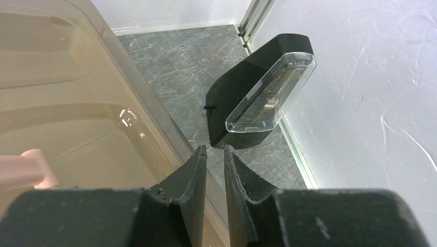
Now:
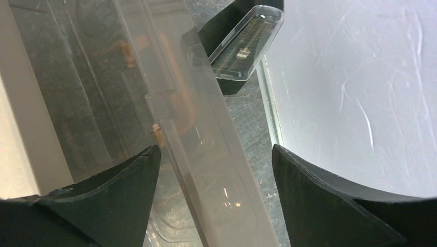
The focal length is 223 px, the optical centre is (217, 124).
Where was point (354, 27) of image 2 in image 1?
[380, 57]
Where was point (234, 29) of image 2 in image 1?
[261, 81]
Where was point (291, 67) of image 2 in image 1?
[310, 106]
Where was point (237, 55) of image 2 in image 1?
[265, 106]
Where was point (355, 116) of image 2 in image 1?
[407, 149]
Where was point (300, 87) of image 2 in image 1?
[326, 125]
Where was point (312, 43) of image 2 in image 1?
[331, 79]
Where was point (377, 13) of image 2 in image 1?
[406, 39]
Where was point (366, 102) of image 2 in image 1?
[417, 132]
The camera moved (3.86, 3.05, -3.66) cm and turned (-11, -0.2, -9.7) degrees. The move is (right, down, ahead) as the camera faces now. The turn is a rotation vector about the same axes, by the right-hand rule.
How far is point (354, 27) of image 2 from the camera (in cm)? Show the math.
Same point in image 1: (380, 57)
Lens distortion: small
Corrected for the turn = (380, 57) rotated by (11, 0.2, 9.7) degrees = (406, 39)
Shift in x = 406 - 354 = 52 px
Pixels from centre = 406 - 217 = 189 px
Depth = (focal length * move right - pixels from centre * move ahead) / shift = (223 * 3.86 - 189 * (-3.66)) / 52 = (860.78 - (-691.74)) / 52 = 1552.52 / 52 = 29.9 cm
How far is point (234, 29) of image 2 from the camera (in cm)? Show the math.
Same point in image 1: (261, 81)
Lens distortion: small
Corrected for the turn = (261, 81) rotated by (11, 0.2, 9.7) degrees = (275, 43)
Shift in x = 275 - 234 = 41 px
Pixels from centre = 275 - 217 = 58 px
Depth = (focal length * move right - pixels from centre * move ahead) / shift = (223 * 3.86 - 58 * (-3.66)) / 41 = (860.78 - (-212.28)) / 41 = 1073.06 / 41 = 26.2 cm
